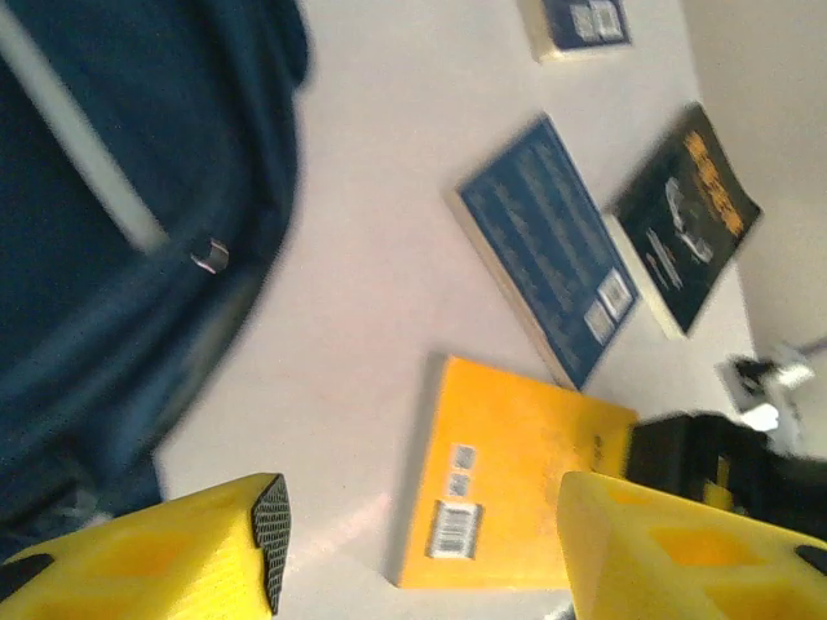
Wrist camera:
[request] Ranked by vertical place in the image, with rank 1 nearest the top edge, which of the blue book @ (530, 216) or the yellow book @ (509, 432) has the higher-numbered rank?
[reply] The yellow book
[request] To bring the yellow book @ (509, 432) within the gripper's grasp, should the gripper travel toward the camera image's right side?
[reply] Yes
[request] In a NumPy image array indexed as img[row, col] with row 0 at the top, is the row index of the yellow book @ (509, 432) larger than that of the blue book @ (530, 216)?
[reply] Yes
